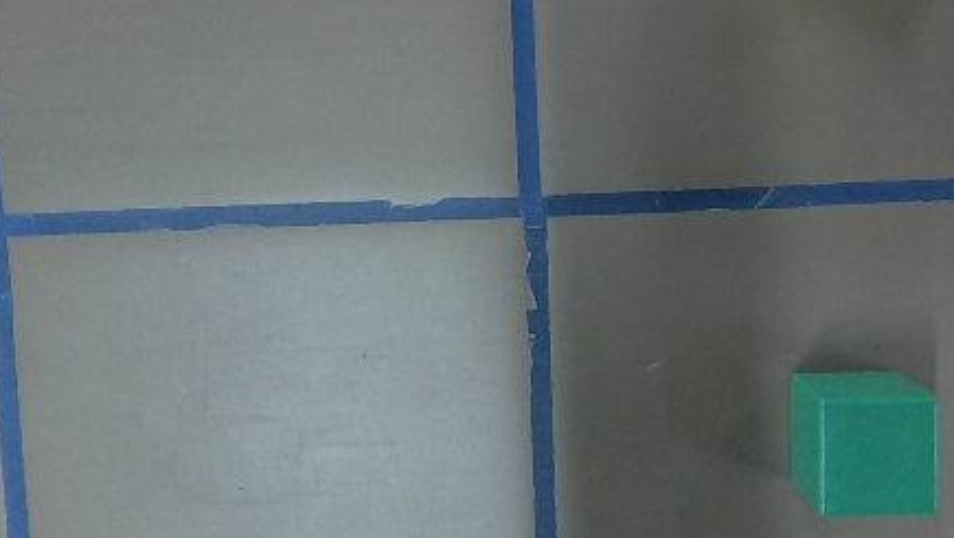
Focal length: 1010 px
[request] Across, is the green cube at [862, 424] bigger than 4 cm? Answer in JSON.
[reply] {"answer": true}
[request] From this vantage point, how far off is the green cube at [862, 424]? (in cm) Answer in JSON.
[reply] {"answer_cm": 41.1}
